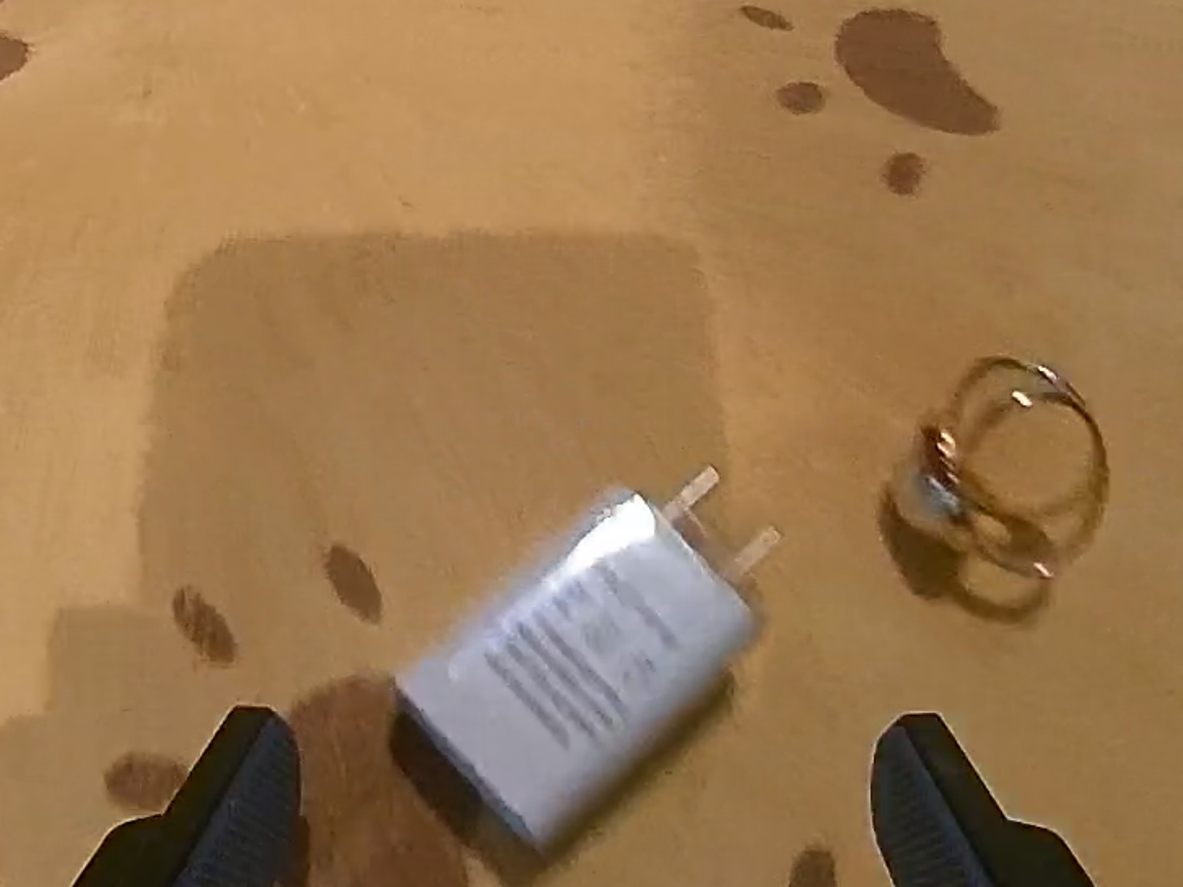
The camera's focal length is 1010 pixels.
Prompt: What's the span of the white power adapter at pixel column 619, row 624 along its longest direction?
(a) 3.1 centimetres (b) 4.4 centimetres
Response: b

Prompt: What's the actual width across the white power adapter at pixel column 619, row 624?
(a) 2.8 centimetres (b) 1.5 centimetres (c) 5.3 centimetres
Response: a

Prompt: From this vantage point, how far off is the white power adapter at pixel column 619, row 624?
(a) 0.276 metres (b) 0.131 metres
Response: b

